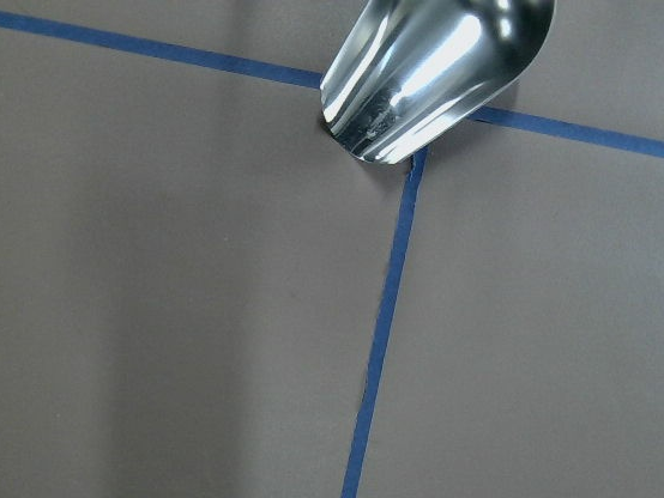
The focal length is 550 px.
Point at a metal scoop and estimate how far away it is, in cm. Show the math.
Pixel: (417, 65)
Edges: (323, 82), (512, 82)
Size in the image = 512 − 323 = 189 px
Real size ≈ 11.2 cm
Depth = focal length × real size ÷ size in the image = 550 × 11.2 ÷ 189 = 32.6 cm
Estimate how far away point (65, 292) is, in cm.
36.5
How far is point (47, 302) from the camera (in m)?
0.365
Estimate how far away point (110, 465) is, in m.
0.374
